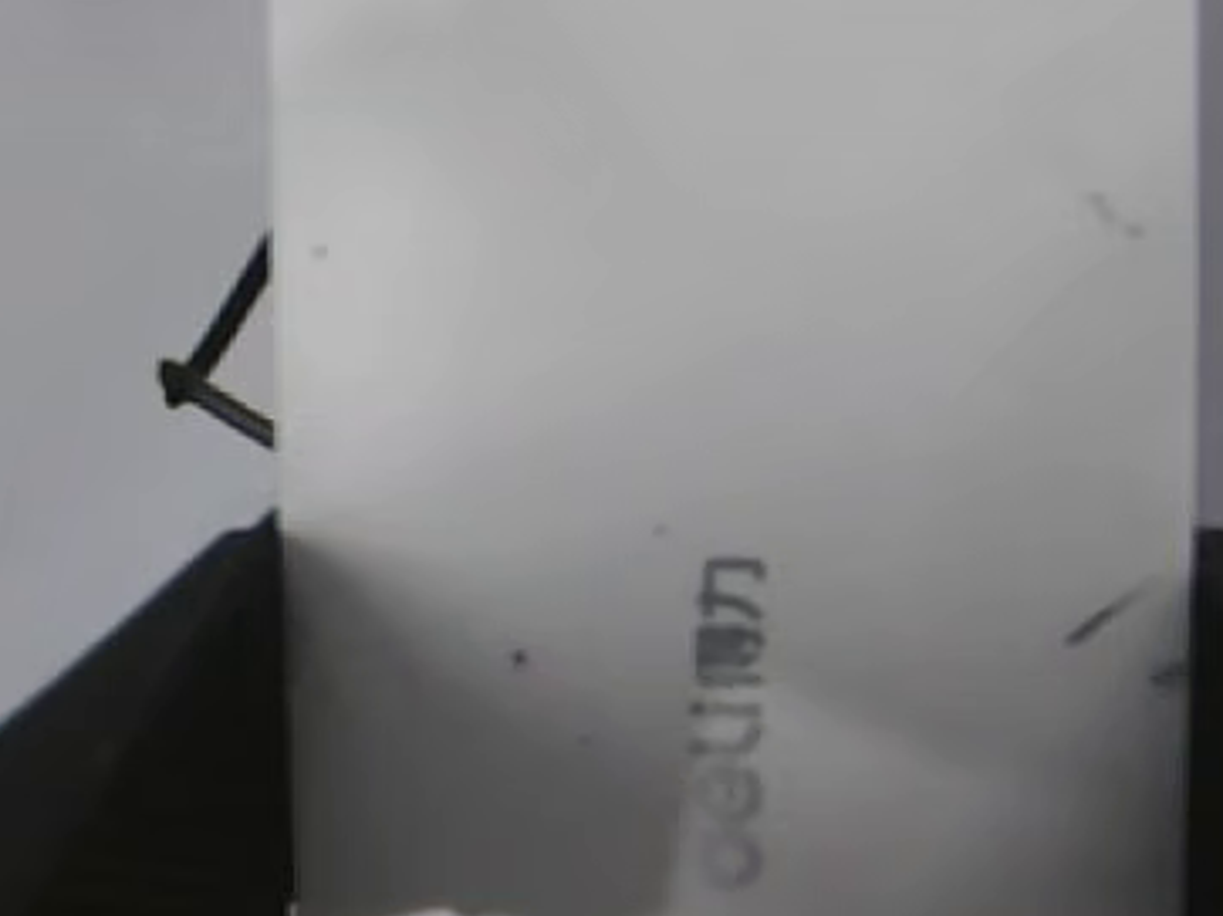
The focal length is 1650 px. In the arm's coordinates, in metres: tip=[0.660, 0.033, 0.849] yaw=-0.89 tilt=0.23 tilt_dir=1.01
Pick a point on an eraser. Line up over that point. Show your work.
Eraser: pixel (738, 285)
Spot straight below the gripper: (725, 637)
Gap right in the image ≈ 0.001 m
Gap up in the image ≈ 0.029 m
Image right, in the arm's axes = (cos(yaw), sin(yaw)) = (cos(-0.89), sin(-0.89)) = (0.629, -0.777)
Image up, in the arm's axes = (-sin(yaw), cos(yaw)) = (0.777, 0.629)
Move = gap right × image right + gap up × image up = 0.001 × (0.629, -0.777) + 0.029 × (0.777, 0.629) = (0.023, 0.017) m
Target = tip + move = (0.660, 0.033) + (0.023, 0.017) = (0.683, 0.050) m
Distance to move = √(0.023² + 0.017²) = 0.029 m
Lined up already (within 0.02 m)? 0.029 ≥ 0.02, so no
